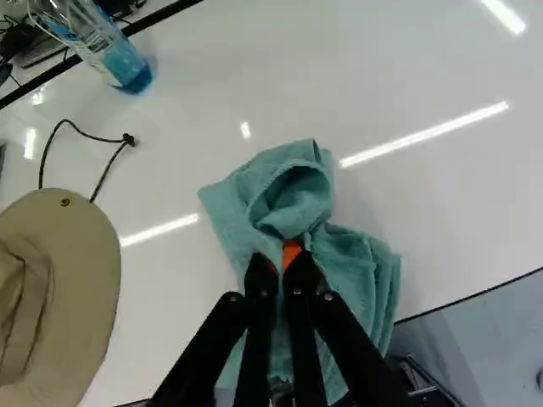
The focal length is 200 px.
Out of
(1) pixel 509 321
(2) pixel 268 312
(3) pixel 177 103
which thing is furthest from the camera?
(1) pixel 509 321

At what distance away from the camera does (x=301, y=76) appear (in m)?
0.282

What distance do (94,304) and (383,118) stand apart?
39.4 cm

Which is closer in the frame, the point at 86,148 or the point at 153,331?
the point at 153,331

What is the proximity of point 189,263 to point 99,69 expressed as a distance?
12.64 inches

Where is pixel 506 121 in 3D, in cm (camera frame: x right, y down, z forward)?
(24.7, -9.7, 21.2)

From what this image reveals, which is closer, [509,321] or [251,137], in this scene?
[251,137]

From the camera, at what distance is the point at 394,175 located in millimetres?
218

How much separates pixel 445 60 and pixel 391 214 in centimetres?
21.8

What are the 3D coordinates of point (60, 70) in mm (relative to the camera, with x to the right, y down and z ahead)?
(-456, -292, 399)

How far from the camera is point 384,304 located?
165mm

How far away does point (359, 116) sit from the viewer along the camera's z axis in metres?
0.247

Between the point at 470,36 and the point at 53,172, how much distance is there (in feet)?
2.095

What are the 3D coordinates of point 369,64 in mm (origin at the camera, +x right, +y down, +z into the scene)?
(120, -196, 267)

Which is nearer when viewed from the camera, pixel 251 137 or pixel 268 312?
pixel 268 312

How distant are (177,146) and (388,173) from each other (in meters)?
0.274

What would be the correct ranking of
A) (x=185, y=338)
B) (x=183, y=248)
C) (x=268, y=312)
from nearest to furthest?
(x=268, y=312) < (x=185, y=338) < (x=183, y=248)

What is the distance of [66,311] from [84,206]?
134 mm

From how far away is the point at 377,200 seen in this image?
0.214 m

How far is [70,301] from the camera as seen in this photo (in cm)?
22.1

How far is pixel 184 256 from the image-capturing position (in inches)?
9.20

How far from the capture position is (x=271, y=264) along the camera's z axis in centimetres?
14.0

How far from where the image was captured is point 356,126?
244 mm
